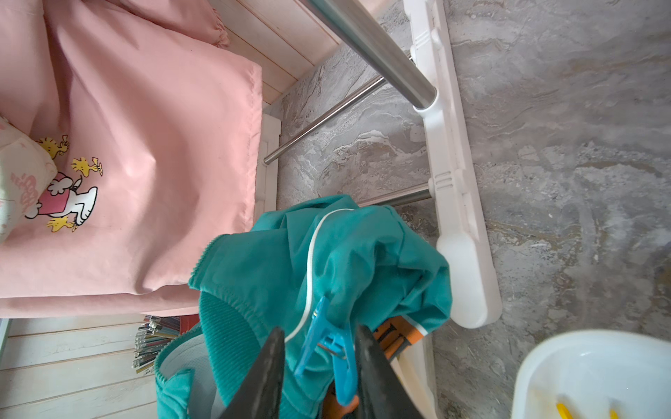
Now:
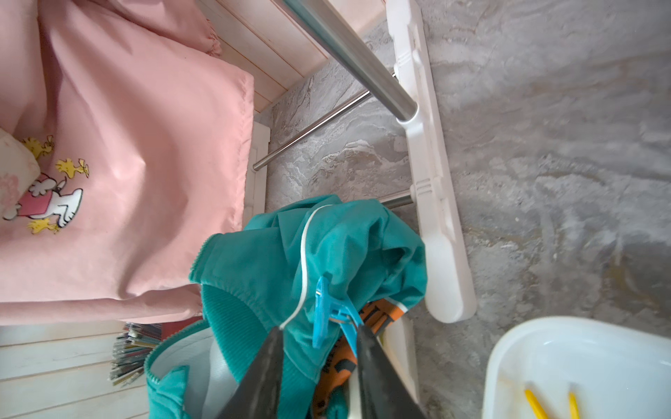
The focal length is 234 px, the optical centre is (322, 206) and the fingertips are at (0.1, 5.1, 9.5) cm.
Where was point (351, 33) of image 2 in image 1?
[365, 14]
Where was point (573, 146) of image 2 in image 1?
[621, 132]
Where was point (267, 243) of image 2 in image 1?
[273, 247]
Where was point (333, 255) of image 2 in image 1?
[338, 271]
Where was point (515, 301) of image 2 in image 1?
[547, 306]
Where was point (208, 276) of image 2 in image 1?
[207, 282]
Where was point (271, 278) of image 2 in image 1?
[275, 287]
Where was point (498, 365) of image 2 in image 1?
[528, 380]
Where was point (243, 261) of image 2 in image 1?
[246, 266]
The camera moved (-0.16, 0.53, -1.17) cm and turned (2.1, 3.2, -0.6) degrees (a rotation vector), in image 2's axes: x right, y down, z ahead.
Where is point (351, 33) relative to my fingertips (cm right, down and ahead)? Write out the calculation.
In image 1: (365, 14)
Lens distortion: small
Without the rotation = (365, 14) rotated by (-2.1, -3.2, 0.6) degrees = (352, 30)
Disparity in y = 30 − 33 = -3 px, too small to triangulate
Depth by eye ≈ 17.4 cm
Right of the camera ≈ 2.2 cm
Down from the camera ≈ -12.0 cm
From the fingertips = (right, down, depth) − fingertips = (2.2, -12.0, 17.4) − (0.1, 5.1, 9.5) = (2.1, -17.1, 7.9) cm
Between the fingers? no
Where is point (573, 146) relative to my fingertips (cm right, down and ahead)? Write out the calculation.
In image 1: (621, 132)
Lens distortion: small
Without the rotation = (621, 132) rotated by (-2.1, -3.2, 0.6) degrees = (587, 149)
Disparity in x = 587 − 573 = 14 px
Pixels from centre = 587 − 322 = 265 px
Depth = (focal length × move right − pixels from centre × move ahead) ÷ disparity = (234 × (-0.16) − 265 × (-1.17)) ÷ 14 = (-37.44 − (-310.05)) ÷ 14 = 272.61 ÷ 14 = 19.5 cm
Right of the camera ≈ 21.0 cm
Down from the camera ≈ -4.6 cm
From the fingertips = (right, down, depth) − fingertips = (21.0, -4.6, 19.5) − (0.1, 5.1, 9.5) = (20.9, -9.7, 10.0) cm
Between the fingers? no
